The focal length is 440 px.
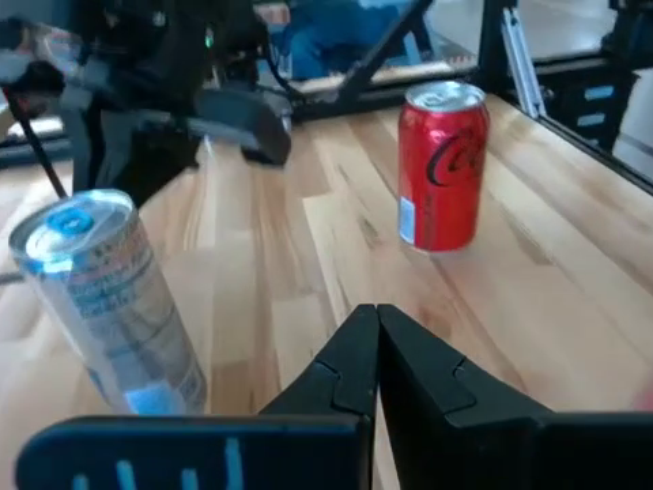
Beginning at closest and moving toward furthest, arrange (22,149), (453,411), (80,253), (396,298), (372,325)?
(453,411), (372,325), (80,253), (396,298), (22,149)

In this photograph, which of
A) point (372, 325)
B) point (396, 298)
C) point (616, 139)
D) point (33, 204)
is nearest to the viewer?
point (372, 325)

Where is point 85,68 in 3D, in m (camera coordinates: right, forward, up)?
(-0.131, 0.242, 0.096)

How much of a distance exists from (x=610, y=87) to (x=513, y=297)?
0.554 meters

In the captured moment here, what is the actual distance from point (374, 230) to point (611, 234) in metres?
0.199

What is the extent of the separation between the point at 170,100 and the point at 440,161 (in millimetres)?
178

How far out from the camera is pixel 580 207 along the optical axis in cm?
39.5

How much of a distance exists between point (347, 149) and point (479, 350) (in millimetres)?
328

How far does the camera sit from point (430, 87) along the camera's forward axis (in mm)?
326

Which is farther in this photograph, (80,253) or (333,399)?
(80,253)

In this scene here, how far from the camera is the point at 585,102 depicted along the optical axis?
682 mm

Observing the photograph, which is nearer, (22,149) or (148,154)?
(148,154)

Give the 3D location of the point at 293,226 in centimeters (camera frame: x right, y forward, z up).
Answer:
(-3.1, 41.7, 1.7)

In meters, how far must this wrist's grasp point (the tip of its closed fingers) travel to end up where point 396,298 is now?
0.222

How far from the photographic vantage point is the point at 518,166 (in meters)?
0.467

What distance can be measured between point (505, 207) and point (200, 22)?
0.982ft

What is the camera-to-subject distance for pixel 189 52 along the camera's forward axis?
24.9 centimetres

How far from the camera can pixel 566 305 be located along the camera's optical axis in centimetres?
30.4

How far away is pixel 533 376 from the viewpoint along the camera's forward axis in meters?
0.262

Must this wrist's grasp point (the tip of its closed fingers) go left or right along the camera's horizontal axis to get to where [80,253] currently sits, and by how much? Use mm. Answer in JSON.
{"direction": "left", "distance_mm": 105}

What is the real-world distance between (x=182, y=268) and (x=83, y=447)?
1.183 feet

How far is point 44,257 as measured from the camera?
16.4 cm

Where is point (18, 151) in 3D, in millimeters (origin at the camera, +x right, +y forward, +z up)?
(-408, 590, 123)

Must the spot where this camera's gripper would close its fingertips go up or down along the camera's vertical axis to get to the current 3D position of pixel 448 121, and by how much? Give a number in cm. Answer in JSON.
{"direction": "up", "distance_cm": 10.3}

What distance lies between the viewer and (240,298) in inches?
13.52

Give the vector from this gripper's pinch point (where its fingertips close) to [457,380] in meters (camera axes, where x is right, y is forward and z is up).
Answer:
(0.007, -0.043, 0.000)

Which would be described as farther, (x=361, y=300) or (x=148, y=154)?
(x=361, y=300)
